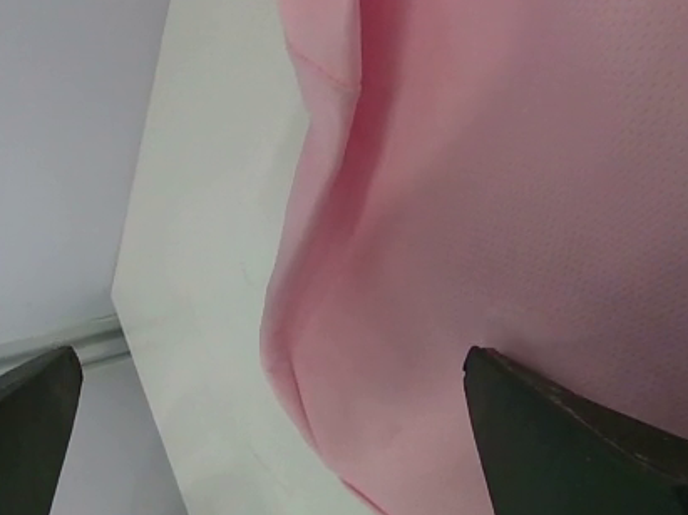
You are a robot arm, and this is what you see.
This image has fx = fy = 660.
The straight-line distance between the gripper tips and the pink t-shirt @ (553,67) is 3.3 inches.
